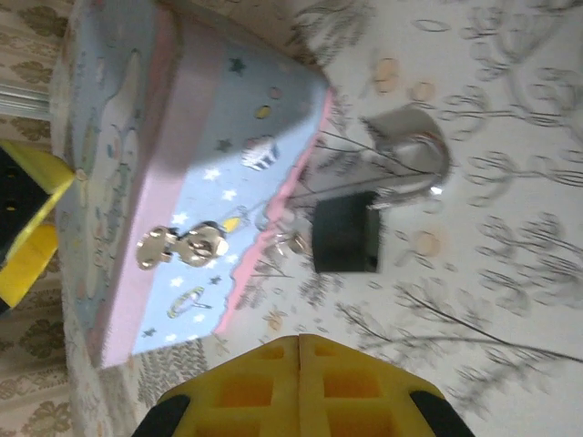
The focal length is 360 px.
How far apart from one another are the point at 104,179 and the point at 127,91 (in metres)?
0.05

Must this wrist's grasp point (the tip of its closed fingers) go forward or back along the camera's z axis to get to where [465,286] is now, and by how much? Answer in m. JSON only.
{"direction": "forward", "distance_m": 0.025}

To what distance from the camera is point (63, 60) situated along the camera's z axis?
575 mm

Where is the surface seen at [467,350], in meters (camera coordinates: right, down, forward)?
(0.058, 0.044, 0.118)

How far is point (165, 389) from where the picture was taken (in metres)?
0.30

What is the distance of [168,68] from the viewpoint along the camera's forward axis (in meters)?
0.11

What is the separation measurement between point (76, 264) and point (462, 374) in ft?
0.67

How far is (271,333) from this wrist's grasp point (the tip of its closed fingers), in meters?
0.10

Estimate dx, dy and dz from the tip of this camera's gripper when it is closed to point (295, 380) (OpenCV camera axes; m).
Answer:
(-0.001, -0.004, -0.025)

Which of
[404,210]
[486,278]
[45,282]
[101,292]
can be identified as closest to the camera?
[486,278]

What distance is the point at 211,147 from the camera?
0.14 m

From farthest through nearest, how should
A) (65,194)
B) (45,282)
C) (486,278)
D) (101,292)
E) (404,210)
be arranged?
(45,282)
(65,194)
(101,292)
(404,210)
(486,278)

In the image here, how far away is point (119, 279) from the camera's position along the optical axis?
0.15 m

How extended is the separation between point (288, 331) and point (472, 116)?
129 millimetres

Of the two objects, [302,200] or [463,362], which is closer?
[463,362]

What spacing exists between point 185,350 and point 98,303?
112mm

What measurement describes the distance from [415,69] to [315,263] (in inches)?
3.31

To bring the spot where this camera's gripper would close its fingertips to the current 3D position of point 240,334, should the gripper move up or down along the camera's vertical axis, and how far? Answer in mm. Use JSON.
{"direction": "down", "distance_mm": 34}

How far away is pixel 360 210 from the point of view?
13.6 centimetres

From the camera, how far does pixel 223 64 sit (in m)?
0.12

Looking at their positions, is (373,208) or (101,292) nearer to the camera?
(373,208)

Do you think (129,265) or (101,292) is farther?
(101,292)

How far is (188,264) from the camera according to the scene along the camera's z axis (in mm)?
167

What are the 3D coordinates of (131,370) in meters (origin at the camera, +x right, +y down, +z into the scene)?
(-0.164, 0.153, 0.355)

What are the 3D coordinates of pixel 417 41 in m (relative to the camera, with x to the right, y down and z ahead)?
(0.045, -0.065, 0.129)

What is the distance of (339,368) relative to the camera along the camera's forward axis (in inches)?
2.85
